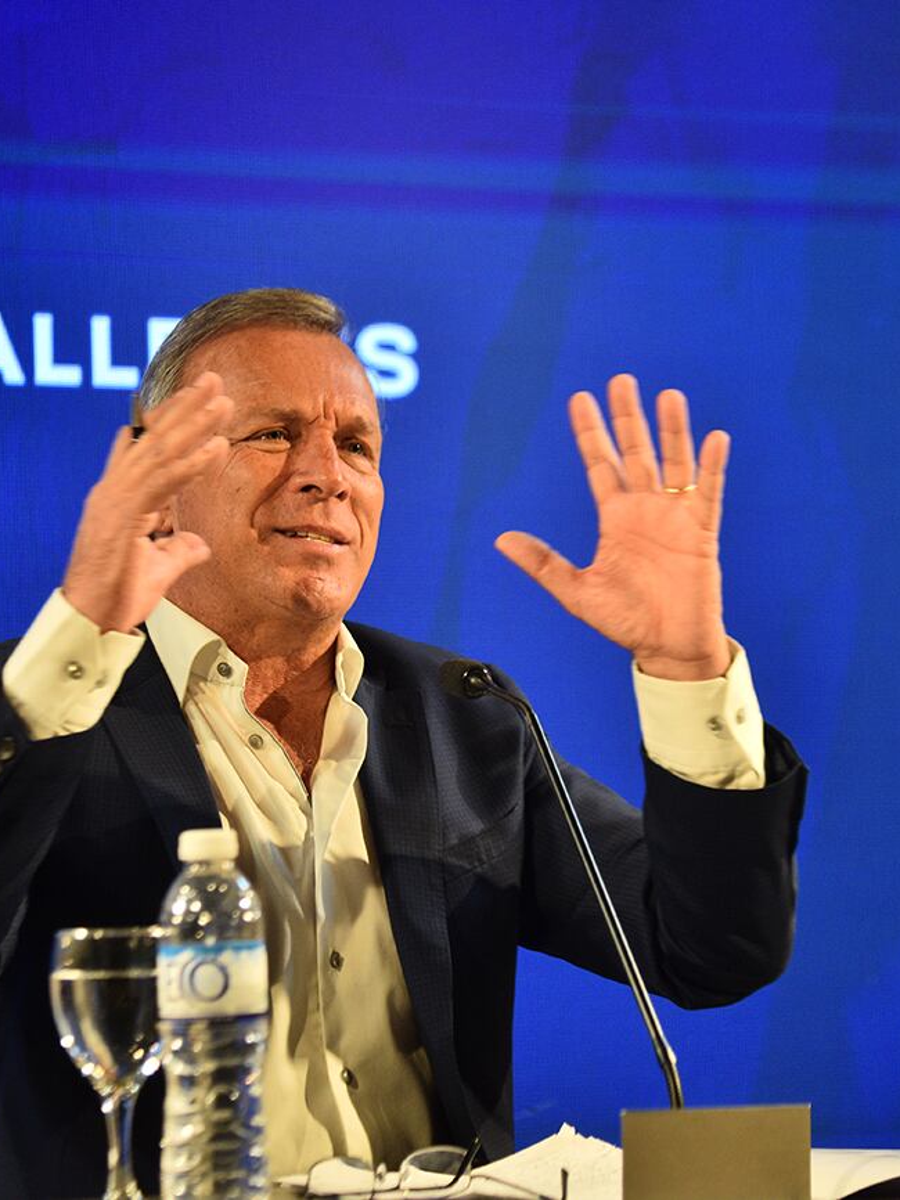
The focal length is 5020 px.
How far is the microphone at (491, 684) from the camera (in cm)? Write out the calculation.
Edge pixels: (448, 661), (683, 1105)
Physical span across the view ~ 31.0 cm
Span in the image = sqrt((683 - 448)**2 + (1105 - 661)**2) = 502 px
Distance = focal length * physical span / span in the image = 5020 * 31.0 / 502 = 310.0 cm
